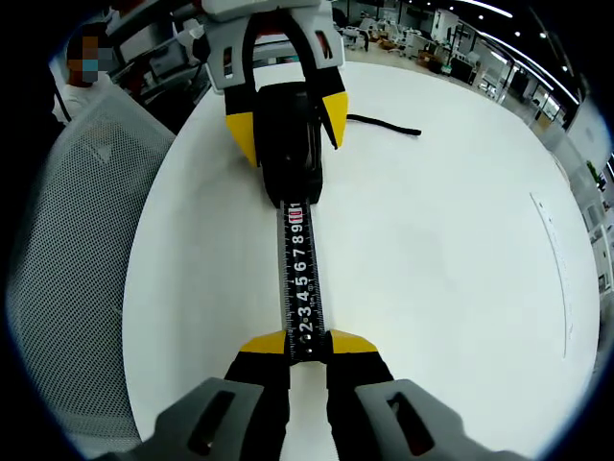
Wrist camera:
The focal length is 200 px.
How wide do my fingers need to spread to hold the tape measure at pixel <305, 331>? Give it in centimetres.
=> 2.4 cm.
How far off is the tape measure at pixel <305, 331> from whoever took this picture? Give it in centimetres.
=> 11.4 cm.
